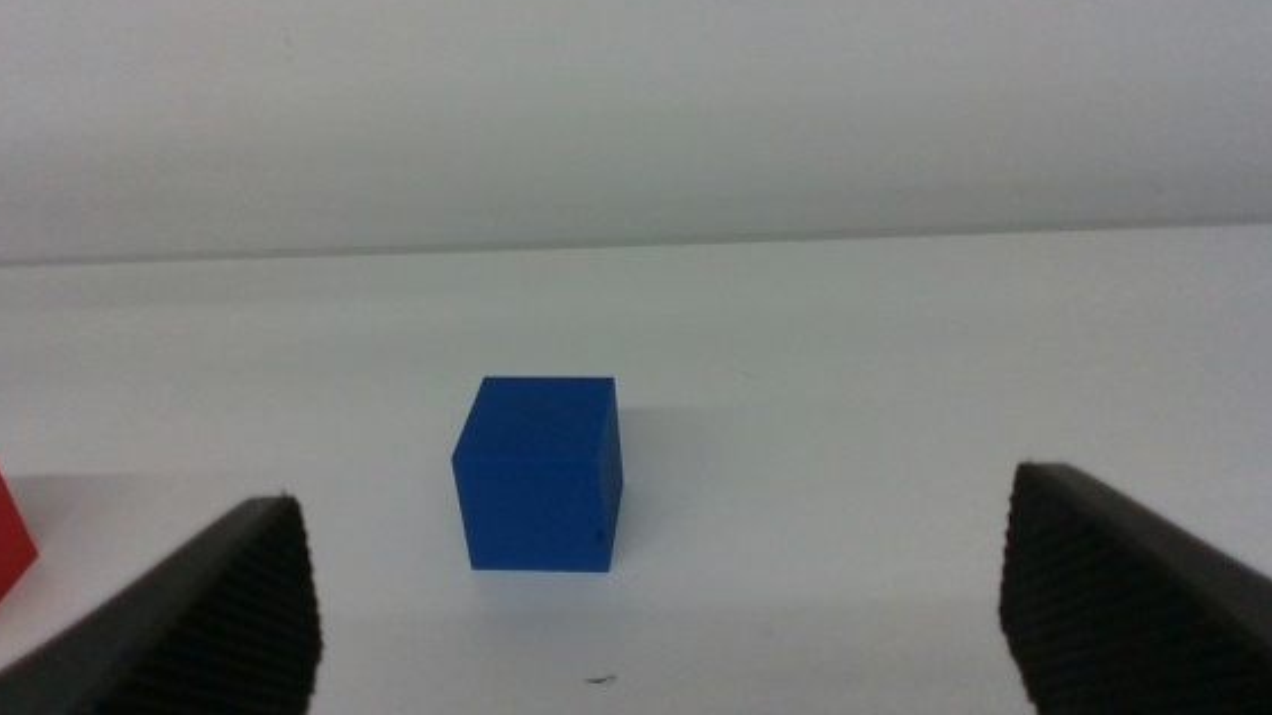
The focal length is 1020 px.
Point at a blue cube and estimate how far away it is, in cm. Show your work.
Position in the image: (537, 453)
Endpoints: (535, 568), (539, 378)
Apparent size = sqrt((539 - 535)^2 + (568 - 378)^2) = 190 px
Physical size: about 6.8 cm
Depth = focal length * physical size / apparent size = 1020 * 6.8 / 190 = 36.5 cm
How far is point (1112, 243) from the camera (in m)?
0.576
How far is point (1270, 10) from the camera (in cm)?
57.9
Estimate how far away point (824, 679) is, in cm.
32.2
